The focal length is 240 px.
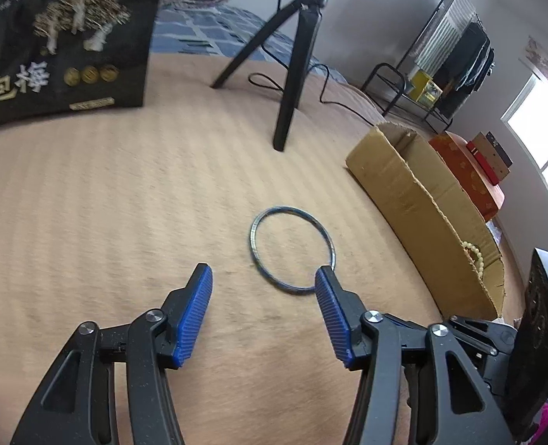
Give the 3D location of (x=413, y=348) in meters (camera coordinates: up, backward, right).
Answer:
(-0.044, -0.063, 0.048)

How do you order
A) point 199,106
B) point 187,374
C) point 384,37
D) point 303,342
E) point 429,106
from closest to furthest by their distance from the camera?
point 187,374 < point 303,342 < point 199,106 < point 384,37 < point 429,106

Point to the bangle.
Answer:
(292, 250)

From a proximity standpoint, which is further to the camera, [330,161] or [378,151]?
[330,161]

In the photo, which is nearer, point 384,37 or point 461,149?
point 461,149

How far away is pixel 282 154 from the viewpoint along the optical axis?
238 millimetres

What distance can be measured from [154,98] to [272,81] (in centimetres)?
18.7

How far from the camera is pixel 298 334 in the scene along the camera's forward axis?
0.141 metres

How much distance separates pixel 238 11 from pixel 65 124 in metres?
1.211

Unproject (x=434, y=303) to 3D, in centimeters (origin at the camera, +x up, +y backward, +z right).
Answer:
(-9.1, -21.0, 17.9)

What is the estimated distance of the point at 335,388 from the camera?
12.7cm

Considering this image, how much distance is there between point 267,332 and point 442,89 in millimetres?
2688

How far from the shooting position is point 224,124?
0.228 metres

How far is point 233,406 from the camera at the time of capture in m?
0.102

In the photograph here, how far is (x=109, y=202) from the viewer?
134mm

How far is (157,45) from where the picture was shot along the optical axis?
31.8 centimetres

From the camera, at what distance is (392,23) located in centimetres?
129.5

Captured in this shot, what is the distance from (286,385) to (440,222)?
0.610ft
